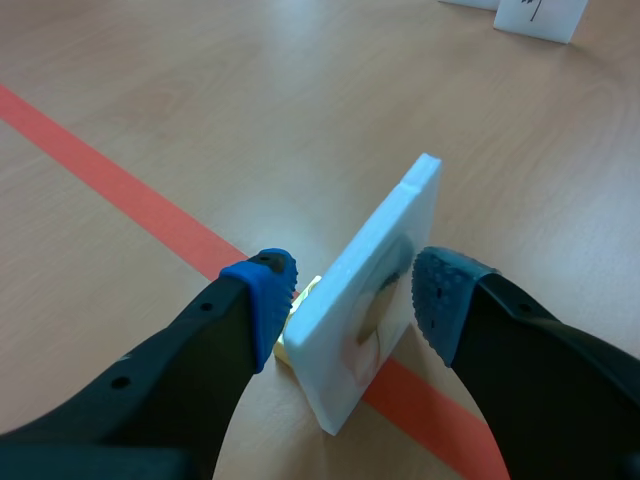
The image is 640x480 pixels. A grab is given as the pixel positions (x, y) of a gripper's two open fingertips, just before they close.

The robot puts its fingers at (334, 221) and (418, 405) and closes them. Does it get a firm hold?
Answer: Yes

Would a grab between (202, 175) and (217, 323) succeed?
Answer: No

